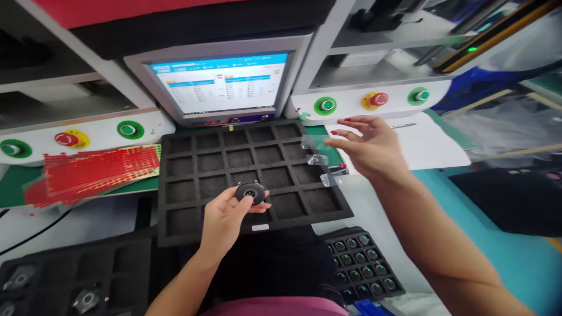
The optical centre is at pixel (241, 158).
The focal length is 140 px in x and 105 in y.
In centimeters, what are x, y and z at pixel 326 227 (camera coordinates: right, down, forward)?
(47.9, 51.8, 79.4)

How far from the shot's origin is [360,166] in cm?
20.0

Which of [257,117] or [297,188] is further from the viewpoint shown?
[257,117]

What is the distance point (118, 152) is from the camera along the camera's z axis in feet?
1.109

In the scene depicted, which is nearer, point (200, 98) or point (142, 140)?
point (200, 98)

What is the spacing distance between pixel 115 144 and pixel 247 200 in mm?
359

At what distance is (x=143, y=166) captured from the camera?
0.330m

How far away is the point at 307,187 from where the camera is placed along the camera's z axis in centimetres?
27.9

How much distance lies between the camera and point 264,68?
9.63 inches

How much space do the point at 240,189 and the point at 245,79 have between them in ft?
0.857

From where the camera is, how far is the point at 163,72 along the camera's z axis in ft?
0.760

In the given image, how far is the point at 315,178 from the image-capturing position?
0.315 meters

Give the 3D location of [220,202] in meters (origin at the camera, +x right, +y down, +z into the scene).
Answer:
(-0.031, 0.085, 0.201)

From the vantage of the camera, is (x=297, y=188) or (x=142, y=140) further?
(x=142, y=140)

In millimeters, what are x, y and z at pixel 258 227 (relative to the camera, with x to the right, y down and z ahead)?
(30, 164, 252)

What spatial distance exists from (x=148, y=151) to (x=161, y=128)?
0.084m

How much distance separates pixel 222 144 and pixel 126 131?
0.222 meters

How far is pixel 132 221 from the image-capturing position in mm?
751

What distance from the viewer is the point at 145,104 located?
12.03 inches

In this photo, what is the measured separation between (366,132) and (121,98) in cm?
51.2

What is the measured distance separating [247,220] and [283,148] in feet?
0.710
